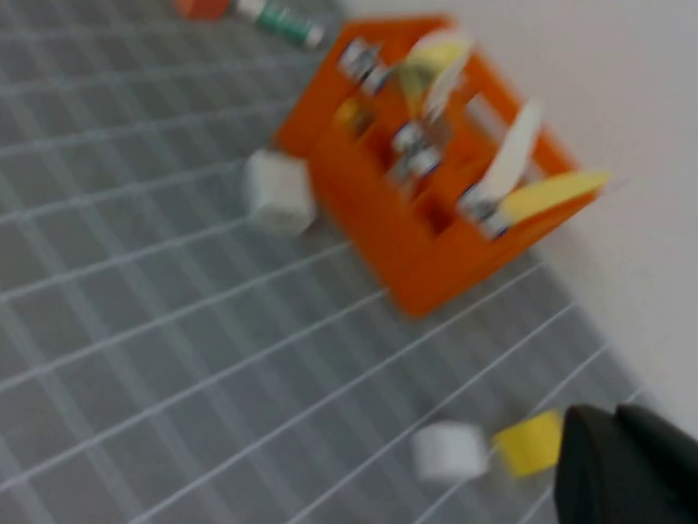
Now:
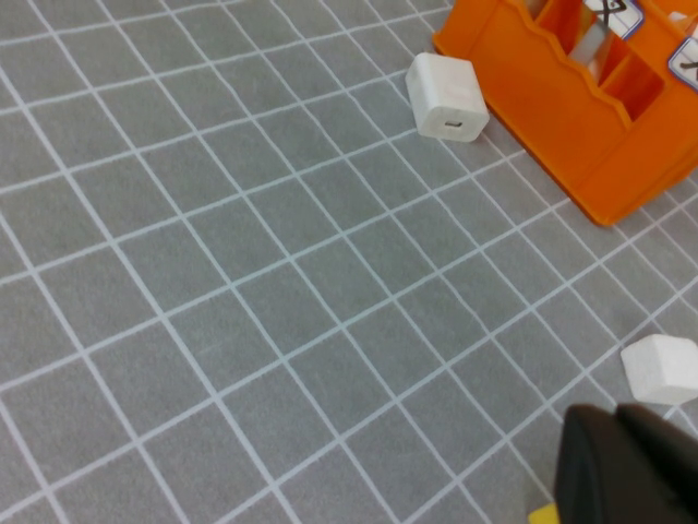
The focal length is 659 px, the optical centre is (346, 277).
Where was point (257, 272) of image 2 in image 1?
[70, 356]
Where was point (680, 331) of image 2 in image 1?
[464, 416]
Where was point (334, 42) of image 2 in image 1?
[180, 126]
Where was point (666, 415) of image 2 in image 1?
[442, 495]
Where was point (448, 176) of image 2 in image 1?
[275, 265]
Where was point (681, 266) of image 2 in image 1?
[472, 358]
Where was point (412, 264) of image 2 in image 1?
[229, 351]
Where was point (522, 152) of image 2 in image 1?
[350, 243]
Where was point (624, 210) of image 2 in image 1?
[426, 306]
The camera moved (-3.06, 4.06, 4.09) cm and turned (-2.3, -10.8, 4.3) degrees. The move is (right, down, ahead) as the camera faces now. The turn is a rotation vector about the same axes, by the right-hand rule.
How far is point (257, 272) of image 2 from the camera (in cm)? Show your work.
Same point in image 1: (70, 356)
Lens distortion: small
Corrected for the turn = (70, 356) rotated by (2.3, 10.8, -4.3) degrees = (213, 340)
Shift in y = 340 − 272 = 68 px
Pixels from centre = 340 − 277 = 63 px
Depth = (focal length × move down − pixels from centre × move ahead) ÷ shift = (659 × 4.06 − 63 × 4.09) ÷ 68 = (2675.54 − 257.67) ÷ 68 = 2417.87 ÷ 68 = 35.6 cm
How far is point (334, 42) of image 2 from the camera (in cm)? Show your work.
Same point in image 1: (180, 126)
Lens distortion: small
Corrected for the turn = (180, 126) rotated by (2.3, 10.8, -4.3) degrees = (295, 111)
Shift in y = 111 − 42 = 69 px
Pixels from centre = 111 − 277 = -166 px
Depth = (focal length × move down − pixels from centre × move ahead) ÷ shift = (659 × 4.06 − (-166) × 4.09) ÷ 69 = (2675.54 − (-678.94)) ÷ 69 = 3354.48 ÷ 69 = 48.6 cm
